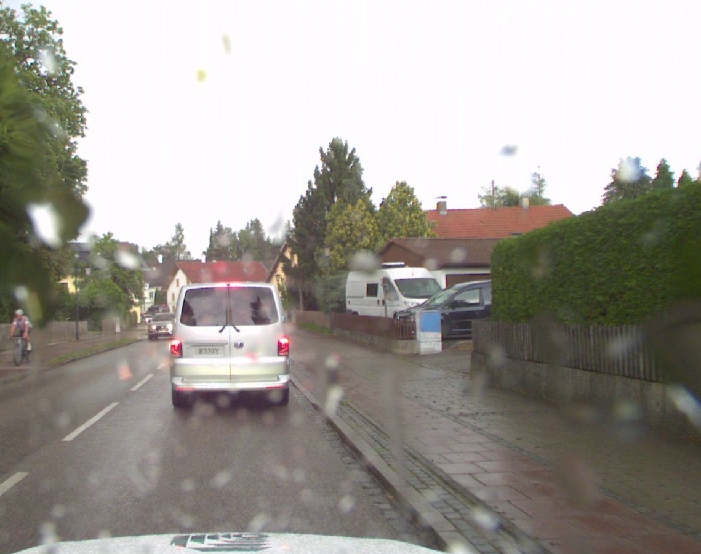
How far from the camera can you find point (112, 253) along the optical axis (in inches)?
2053

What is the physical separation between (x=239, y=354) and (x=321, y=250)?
25.2 m

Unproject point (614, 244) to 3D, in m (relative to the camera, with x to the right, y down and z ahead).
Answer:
(2.92, -0.35, 7.94)

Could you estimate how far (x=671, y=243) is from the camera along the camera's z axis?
7.02 meters

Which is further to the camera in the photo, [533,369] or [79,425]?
[533,369]

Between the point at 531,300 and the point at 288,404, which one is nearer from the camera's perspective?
the point at 288,404

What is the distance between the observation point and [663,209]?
23.6 ft

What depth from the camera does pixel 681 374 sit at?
6936 mm

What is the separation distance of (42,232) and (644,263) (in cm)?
1998

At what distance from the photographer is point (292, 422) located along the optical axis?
839 cm

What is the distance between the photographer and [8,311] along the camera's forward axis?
21.5 m

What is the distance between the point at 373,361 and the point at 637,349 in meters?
9.47

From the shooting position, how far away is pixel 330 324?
30.2 m

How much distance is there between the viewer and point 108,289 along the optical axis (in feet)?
150

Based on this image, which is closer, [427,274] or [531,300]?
[531,300]

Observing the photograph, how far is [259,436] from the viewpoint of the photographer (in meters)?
8.44

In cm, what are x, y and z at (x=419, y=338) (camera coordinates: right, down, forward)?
(171, 175, 1768)

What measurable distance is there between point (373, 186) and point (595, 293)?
28331mm

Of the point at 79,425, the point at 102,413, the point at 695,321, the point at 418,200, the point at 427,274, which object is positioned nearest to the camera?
the point at 695,321

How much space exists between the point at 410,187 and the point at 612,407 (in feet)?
87.9

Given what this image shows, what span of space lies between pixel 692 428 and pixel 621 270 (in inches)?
75.5

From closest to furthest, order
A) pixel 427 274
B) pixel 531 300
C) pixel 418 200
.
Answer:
pixel 531 300, pixel 427 274, pixel 418 200

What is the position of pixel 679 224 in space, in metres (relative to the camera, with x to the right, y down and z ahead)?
(3.11, -0.48, 6.91)
